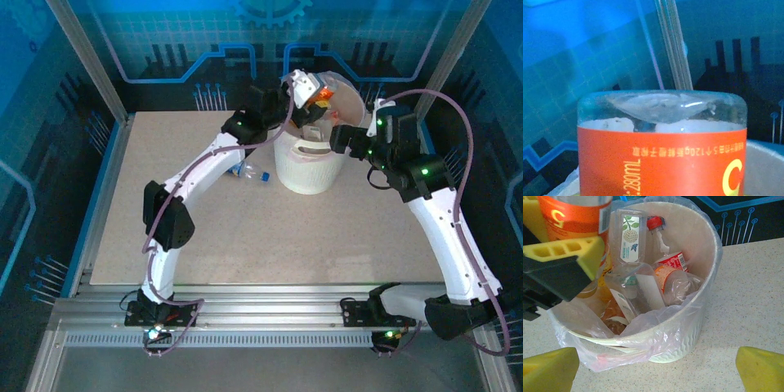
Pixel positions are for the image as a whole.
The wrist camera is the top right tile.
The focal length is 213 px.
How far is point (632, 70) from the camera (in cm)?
50.7
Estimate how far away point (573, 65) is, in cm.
39.3
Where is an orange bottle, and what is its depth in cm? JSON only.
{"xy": [661, 176], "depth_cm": 5.7}
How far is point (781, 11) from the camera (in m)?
0.42
